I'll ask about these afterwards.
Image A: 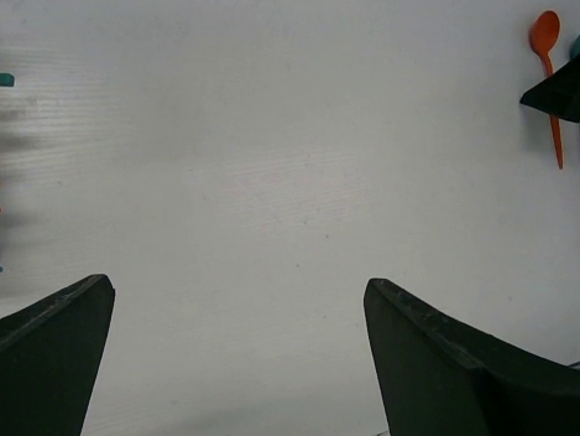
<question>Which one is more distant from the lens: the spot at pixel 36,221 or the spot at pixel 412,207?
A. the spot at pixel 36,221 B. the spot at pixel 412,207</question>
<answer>B.</answer>
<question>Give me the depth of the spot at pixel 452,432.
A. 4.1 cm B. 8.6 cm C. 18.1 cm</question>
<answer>B.</answer>
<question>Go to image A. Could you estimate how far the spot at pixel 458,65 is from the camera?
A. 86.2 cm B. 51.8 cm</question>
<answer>B.</answer>
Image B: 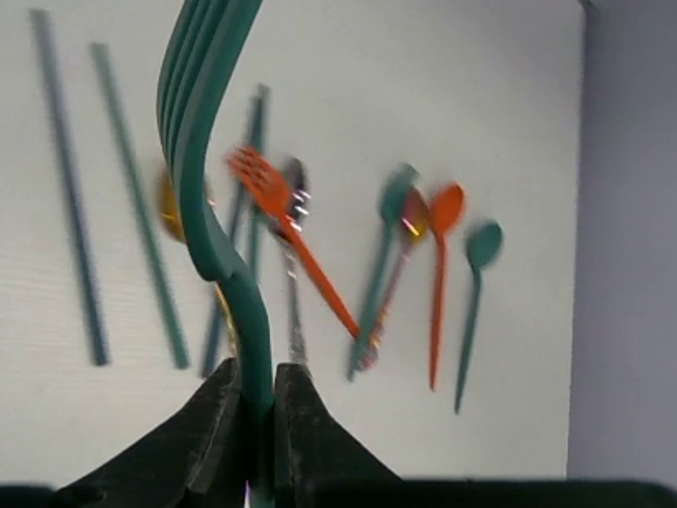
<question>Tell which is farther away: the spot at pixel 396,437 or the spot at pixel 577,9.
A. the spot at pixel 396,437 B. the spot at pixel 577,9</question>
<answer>B.</answer>
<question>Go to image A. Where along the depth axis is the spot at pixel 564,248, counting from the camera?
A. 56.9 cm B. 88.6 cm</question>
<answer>A.</answer>
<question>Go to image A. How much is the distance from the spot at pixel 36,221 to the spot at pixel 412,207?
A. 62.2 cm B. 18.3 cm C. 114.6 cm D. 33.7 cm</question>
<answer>D.</answer>
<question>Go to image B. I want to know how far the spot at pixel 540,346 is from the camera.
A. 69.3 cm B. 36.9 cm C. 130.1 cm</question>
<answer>A.</answer>
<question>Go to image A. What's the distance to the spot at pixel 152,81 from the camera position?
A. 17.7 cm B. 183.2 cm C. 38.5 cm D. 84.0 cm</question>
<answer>C.</answer>
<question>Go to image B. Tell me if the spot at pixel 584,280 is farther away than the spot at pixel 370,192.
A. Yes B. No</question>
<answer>A.</answer>
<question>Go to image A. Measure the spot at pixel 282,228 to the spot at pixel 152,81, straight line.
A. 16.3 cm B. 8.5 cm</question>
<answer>A.</answer>
